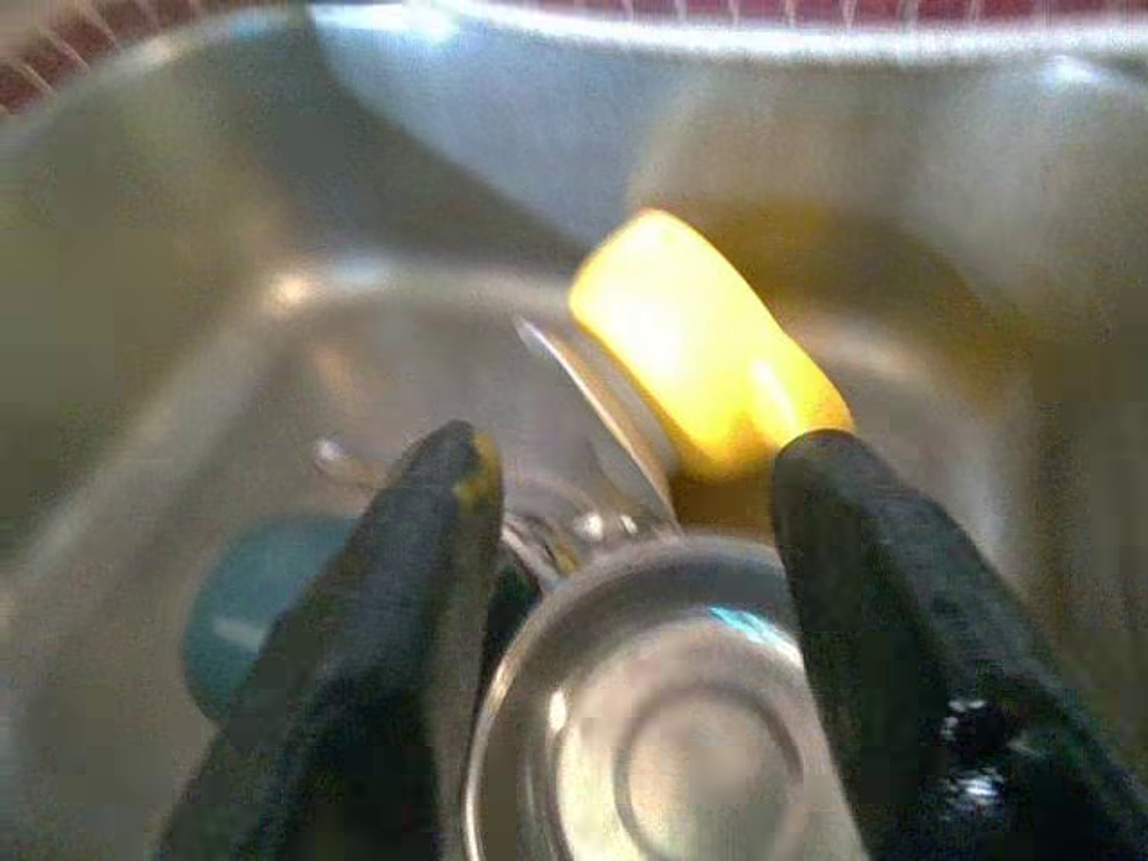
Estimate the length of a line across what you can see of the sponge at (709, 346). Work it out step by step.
True size ~ 4.7 cm
Endpoints: (643, 394), (764, 307)
Size in pixels = sqrt((764 - 643)**2 + (394 - 307)**2) = 149 px
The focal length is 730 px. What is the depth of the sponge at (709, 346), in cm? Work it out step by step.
Distance = focal length * true size / size in pixels = 730 * 4.7 / 149 = 23.0 cm
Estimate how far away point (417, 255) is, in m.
0.358
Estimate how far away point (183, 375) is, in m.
0.339
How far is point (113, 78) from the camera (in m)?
0.280
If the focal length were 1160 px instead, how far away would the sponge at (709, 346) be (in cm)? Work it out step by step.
Distance = focal length * true size / size in pixels = 1160 * 4.7 / 149 = 36.6 cm
